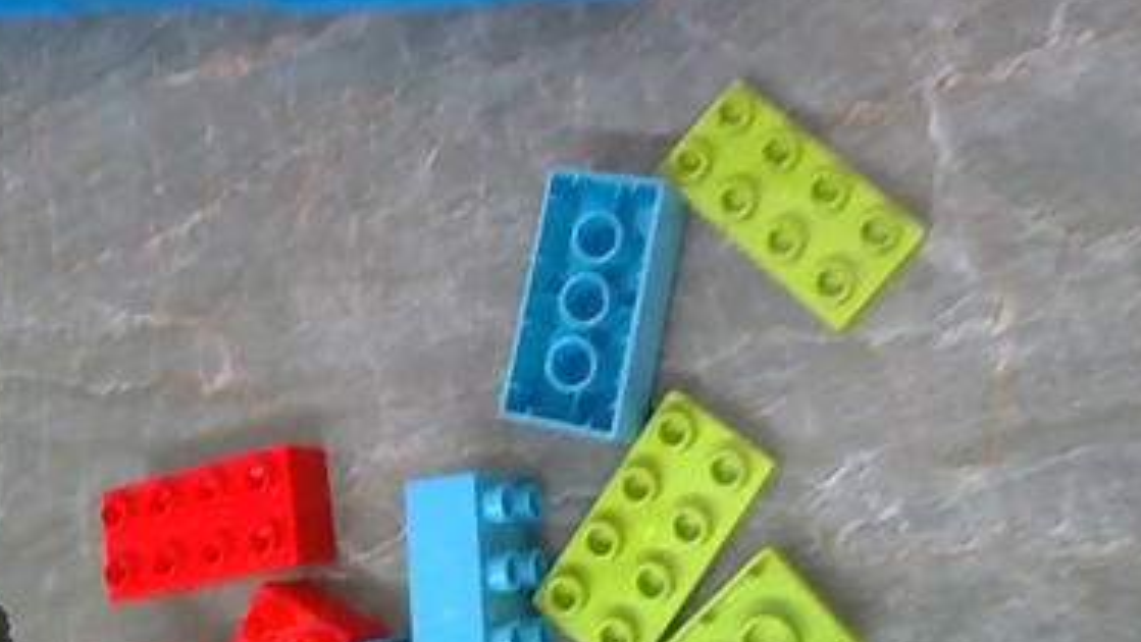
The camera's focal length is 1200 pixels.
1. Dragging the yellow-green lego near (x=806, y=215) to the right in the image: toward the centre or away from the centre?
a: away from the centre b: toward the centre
a
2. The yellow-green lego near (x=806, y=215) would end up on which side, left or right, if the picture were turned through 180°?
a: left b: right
a
